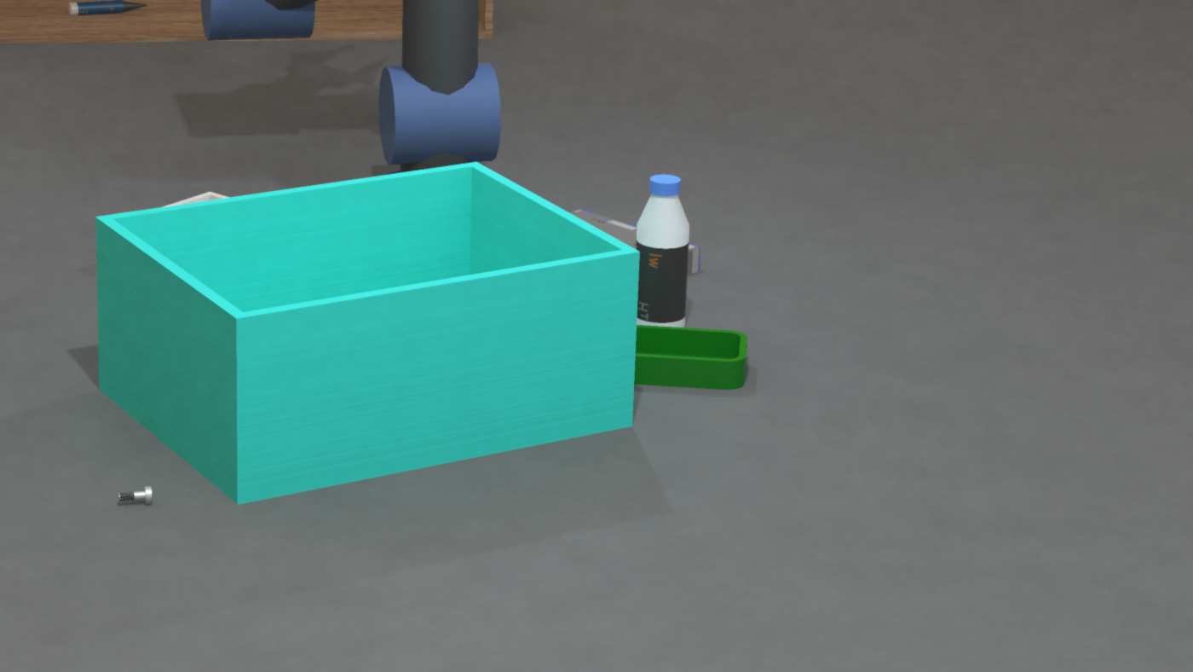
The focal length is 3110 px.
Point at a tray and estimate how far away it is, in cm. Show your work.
Position in the image: (690, 357)
Endpoints: (635, 354), (745, 361)
Apparent size = √((745 - 635)² + (361 - 354)²) = 110 px
Real size ≈ 10.5 cm
Distance = focal length · real size / apparent size = 3110 · 10.5 / 110 = 296.9 cm
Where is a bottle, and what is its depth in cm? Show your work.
Position in the image: (663, 256)
Endpoints: (658, 325), (665, 175)
Apparent size = √((665 - 658)² + (325 - 175)²) = 150 px
Real size ≈ 15.1 cm
Distance = focal length · real size / apparent size = 3110 · 15.1 / 150 = 313.1 cm
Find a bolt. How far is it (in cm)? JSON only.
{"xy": [138, 495], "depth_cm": 265.1}
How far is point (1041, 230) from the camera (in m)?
3.450
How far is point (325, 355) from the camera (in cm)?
266.3
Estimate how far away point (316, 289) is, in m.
2.979
